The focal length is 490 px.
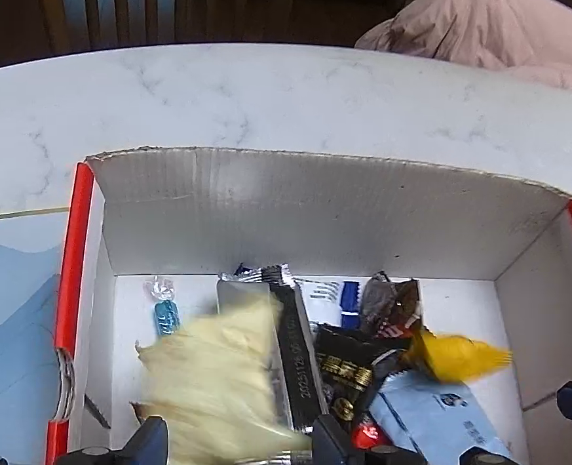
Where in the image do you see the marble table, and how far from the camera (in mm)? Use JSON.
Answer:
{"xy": [180, 90], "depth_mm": 406}

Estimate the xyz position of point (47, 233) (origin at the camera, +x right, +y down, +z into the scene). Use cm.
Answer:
(-16.2, -0.3, 30.8)

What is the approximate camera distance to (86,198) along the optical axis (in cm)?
20.8

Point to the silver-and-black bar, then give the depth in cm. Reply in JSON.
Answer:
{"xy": [297, 359], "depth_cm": 23.2}

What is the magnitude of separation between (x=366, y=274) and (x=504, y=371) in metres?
0.12

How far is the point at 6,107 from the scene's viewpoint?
36.9cm

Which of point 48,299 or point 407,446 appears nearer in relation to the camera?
point 407,446

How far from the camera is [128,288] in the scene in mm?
295

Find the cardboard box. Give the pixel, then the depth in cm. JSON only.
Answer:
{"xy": [315, 188], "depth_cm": 25.5}

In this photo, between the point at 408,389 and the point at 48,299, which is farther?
the point at 48,299

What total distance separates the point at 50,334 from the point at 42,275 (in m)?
0.04

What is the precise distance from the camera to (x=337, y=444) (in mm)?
114

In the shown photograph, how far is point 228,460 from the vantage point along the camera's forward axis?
7.21 inches

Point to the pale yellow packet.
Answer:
[213, 385]

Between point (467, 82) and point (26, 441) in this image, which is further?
point (467, 82)

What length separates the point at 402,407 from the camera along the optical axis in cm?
24.5

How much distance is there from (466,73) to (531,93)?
91mm

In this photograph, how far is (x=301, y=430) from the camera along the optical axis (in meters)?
0.20

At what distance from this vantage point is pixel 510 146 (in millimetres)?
450

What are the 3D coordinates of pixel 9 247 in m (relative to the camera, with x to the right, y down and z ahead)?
(-0.187, 0.005, 0.298)

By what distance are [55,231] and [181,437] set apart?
0.19 m
